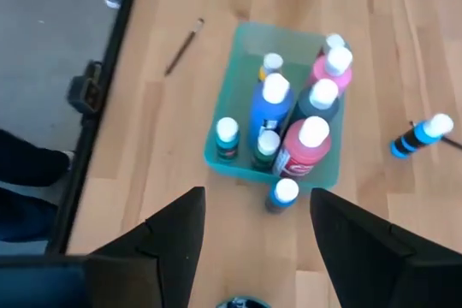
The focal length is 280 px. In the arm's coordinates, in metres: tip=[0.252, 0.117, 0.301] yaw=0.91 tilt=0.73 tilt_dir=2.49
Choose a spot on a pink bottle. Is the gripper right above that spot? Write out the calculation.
Pink bottle: at (307, 141)
Going straight down, the gripper lands at: (244, 243)
Error right in the image ≈ 0.064 m
Error up in the image ≈ 0.095 m
Image right, in the arm's axes = (cos(yaw), sin(yaw)) = (cos(0.91), sin(0.91)) = (0.614, 0.790)
Image up, in the arm's axes = (-sin(yaw), cos(yaw)) = (-0.790, 0.614)
Move = error right × image right + error up × image up = 0.064 × (0.614, 0.790) + 0.095 × (-0.790, 0.614) = (-0.036, 0.109) m
Target = tip + move = (0.252, 0.117) + (-0.036, 0.109) = (0.216, 0.226) m
Distance to move = √((-0.036)² + 0.109²) = 0.115 m
Lined up (within 0.02 m)? 0.115 ≥ 0.02, so no
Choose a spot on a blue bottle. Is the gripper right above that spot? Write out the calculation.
Blue bottle: at (273, 93)
Going straight down, the gripper lands at: (244, 243)
Error right in the image ≈ 0.029 m
Error up in the image ≈ 0.150 m
Image right, in the arm's axes = (cos(yaw), sin(yaw)) = (cos(0.91), sin(0.91)) = (0.614, 0.790)
Image up, in the arm's axes = (-sin(yaw), cos(yaw)) = (-0.790, 0.614)
Move = error right × image right + error up × image up = 0.029 × (0.614, 0.790) + 0.150 × (-0.790, 0.614) = (-0.101, 0.115) m
Target = tip + move = (0.252, 0.117) + (-0.101, 0.115) = (0.151, 0.232) m
Distance to move = √((-0.101)² + 0.115²) = 0.153 m
Lined up (within 0.02 m)? 0.153 ≥ 0.02, so no
